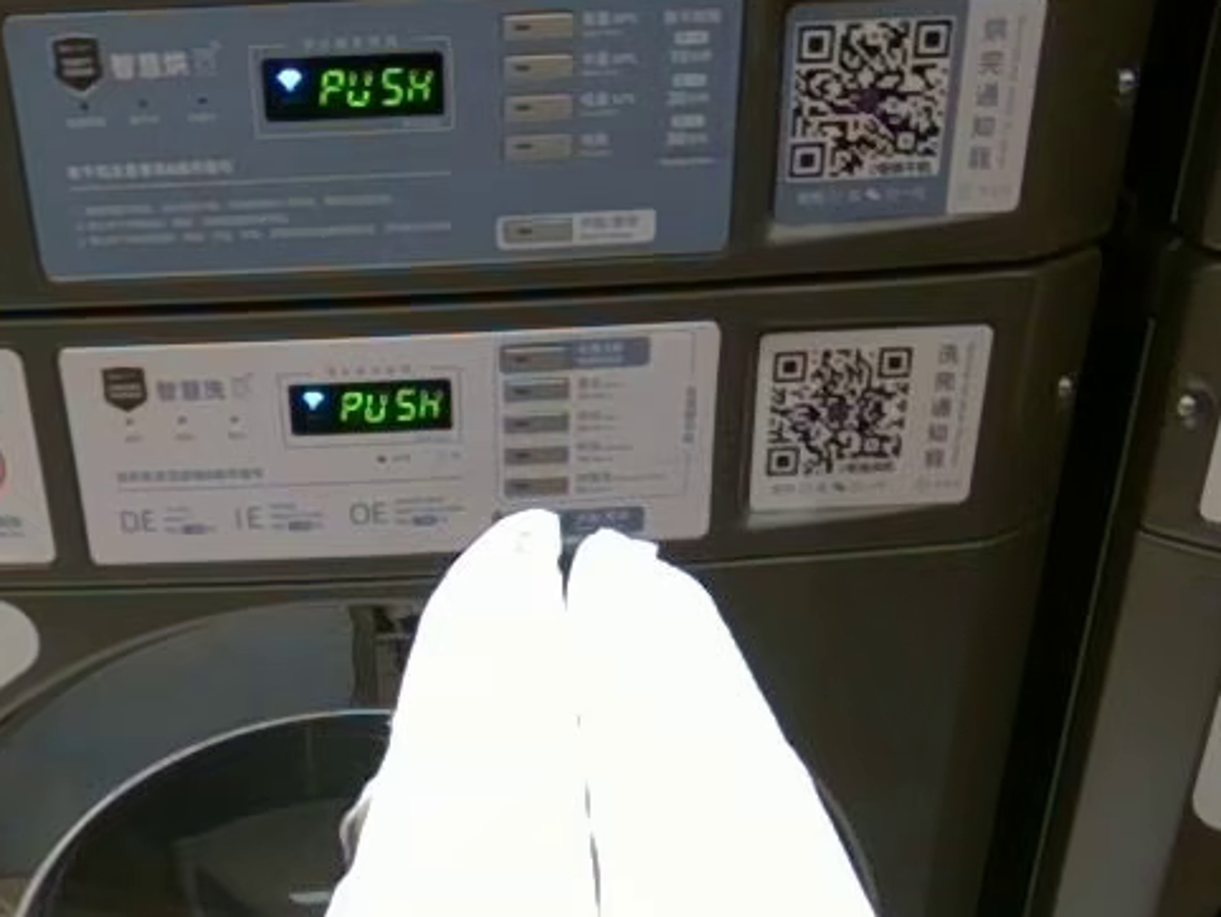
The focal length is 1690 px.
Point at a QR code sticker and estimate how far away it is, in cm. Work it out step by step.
Location: (867, 115)
Edge pixels: (871, 18), (871, 181)
Span in the image = 181 - 18 = 163 px
Real span ≈ 6.1 cm
Depth = focal length * real span / span in the image = 1690 * 6.1 / 163 = 63.2 cm
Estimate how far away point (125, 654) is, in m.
0.805
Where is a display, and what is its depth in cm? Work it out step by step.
Location: (315, 84)
Edge pixels: (265, 90), (444, 83)
Span in the image = sqrt((444 - 265)^2 + (90 - 83)^2) = 179 px
Real span ≈ 6.9 cm
Depth = focal length * real span / span in the image = 1690 * 6.9 / 179 = 65.1 cm
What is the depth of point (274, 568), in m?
0.772
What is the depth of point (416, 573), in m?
0.755
